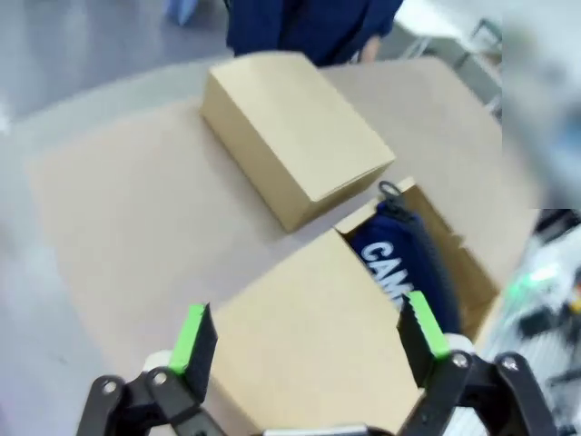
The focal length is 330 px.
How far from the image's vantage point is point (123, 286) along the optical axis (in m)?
0.341

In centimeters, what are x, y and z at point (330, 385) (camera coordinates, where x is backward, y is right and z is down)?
(-28.0, 3.8, 15.1)

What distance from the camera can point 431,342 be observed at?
9.9 centimetres

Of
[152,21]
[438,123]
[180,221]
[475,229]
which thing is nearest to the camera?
[180,221]

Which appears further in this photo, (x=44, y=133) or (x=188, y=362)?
(x=44, y=133)

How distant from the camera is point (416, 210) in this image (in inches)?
19.36

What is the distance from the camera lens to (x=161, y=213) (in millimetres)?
396

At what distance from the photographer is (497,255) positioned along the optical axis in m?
0.587

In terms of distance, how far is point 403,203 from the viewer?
1.342 ft

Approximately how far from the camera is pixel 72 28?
1.494 meters

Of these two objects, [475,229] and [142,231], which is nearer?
[142,231]

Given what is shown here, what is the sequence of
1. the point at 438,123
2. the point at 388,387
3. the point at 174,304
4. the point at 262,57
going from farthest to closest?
the point at 438,123 → the point at 262,57 → the point at 174,304 → the point at 388,387

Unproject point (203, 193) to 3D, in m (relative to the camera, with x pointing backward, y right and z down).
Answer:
(-0.430, -0.116, -0.040)

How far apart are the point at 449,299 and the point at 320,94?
0.340 metres

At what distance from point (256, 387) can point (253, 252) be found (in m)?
0.187

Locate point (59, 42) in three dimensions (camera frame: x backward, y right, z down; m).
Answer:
(-1.413, -1.391, -1.087)

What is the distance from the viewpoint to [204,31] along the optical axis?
5.985ft

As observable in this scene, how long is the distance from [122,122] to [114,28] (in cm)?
179.2

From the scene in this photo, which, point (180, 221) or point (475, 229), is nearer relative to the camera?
point (180, 221)

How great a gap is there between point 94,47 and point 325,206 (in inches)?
73.33

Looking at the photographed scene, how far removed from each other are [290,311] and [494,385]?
239 millimetres

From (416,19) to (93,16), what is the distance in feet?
6.443

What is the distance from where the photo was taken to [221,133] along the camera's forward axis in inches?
18.24
